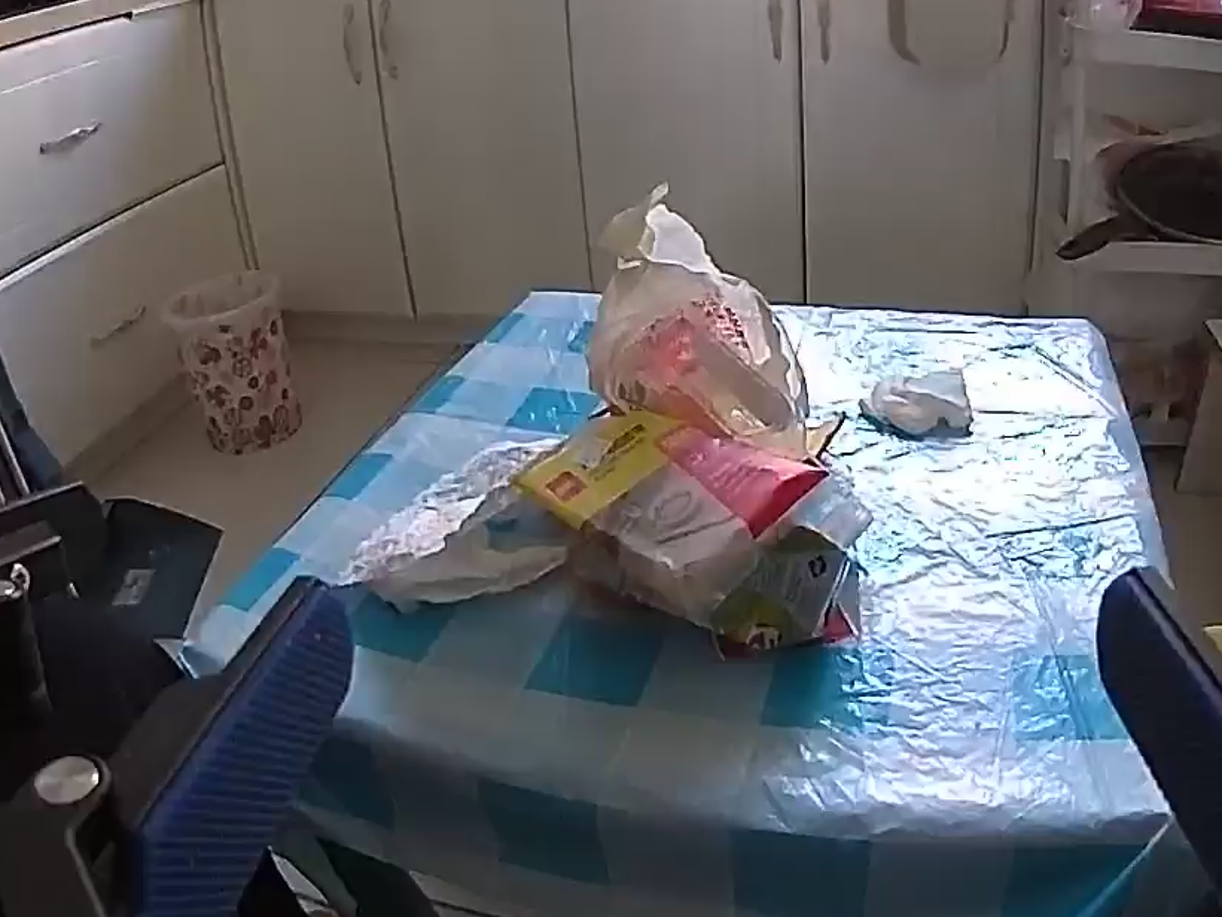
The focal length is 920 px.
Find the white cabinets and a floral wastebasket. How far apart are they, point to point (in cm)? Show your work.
White cabinets: at (682, 109), depth ≈ 140.9 cm
Floral wastebasket: at (235, 362), depth ≈ 131.0 cm
Offset in the image plane ≈ 81.4 cm
Depth offset = 140.9 - 131.0 = 9.9 cm
Straight-line distance = sqrt(offset in the image plane^2 + depth offset^2) = sqrt(81.4^2 + 9.9^2) = 82.0 cm
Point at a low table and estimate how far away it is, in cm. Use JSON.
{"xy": [727, 764], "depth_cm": 34.6}
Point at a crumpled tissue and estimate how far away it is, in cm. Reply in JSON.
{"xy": [920, 402], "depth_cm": 59.7}
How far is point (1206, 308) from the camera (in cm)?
117.7
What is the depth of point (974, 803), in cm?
31.3
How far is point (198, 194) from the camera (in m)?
1.506
